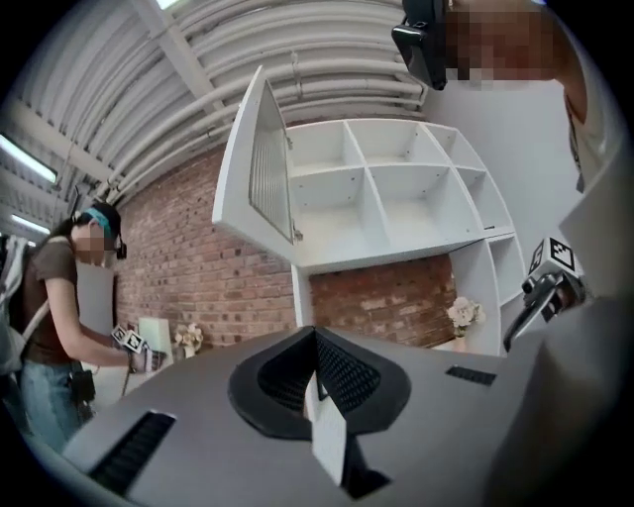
**Question:** What's the distance from my viewpoint to the cabinet door at (261, 163)? A rough figure will do. Say it as you would aloud.
**Answer:** twenty-five centimetres

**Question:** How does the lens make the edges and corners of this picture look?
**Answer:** The view is curved like a fisheye, with dark corners.

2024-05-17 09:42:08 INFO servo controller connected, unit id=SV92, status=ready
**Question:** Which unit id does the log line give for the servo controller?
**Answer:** SV92

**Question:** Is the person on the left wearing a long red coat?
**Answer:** No, that person is wearing a dark short-sleeved top and jeans.

**Question:** Distance from the spot at (396, 188) to the point at (355, 307)? A rough figure will do. Say it as you would aloud.
**Answer:** fifty-eight centimetres

**Question:** what's the real distance the cabinet door at (261, 163) to the brick wall at (387, 296)
A rough figure will do. Say it as you would aloud.
**Answer:** seventy-one centimetres

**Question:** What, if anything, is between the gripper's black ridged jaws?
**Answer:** A flat white piece, like a panel edge

